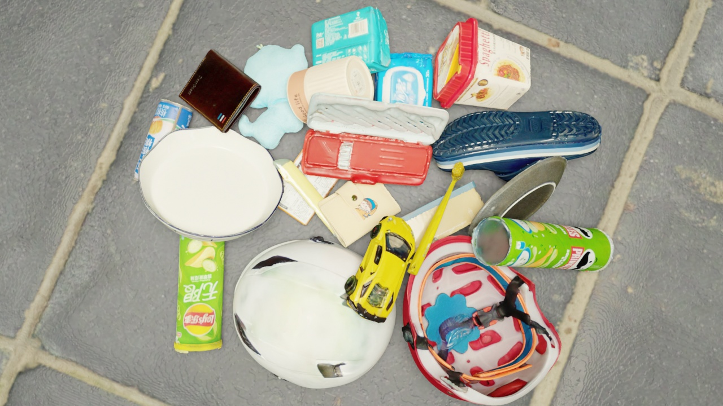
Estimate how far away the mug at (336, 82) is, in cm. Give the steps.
Edges: (288, 101), (370, 73)
Real span parallel to the image plane ~ 13.3 cm
Span in pixels = sqrt((370 - 288)**2 + (101 - 73)**2) = 87 px
Focal length ~ 520 px
Distance = focal length * real span / span in pixels = 520 * 13.3 / 87 = 79.5 cm
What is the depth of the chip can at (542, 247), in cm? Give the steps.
Edges: (471, 239), (613, 248)
Real span parallel to the image plane ~ 21.0 cm
Span in pixels = sqrt((613 - 471)**2 + (248 - 239)**2) = 142 px
Distance = focal length * real span / span in pixels = 520 * 21.0 / 142 = 76.9 cm
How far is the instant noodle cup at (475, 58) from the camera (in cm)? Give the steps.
Edges: (433, 63), (530, 63)
Real span parallel to the image plane ~ 15.1 cm
Span in pixels = 530 - 433 = 97 px
Distance = focal length * real span / span in pixels = 520 * 15.1 / 97 = 80.9 cm
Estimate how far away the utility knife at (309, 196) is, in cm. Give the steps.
Edges: (274, 165), (344, 242)
Real span parallel to the image plane ~ 16.2 cm
Span in pixels = sqrt((344 - 274)**2 + (242 - 165)**2) = 104 px
Distance = focal length * real span / span in pixels = 520 * 16.2 / 104 = 81.0 cm
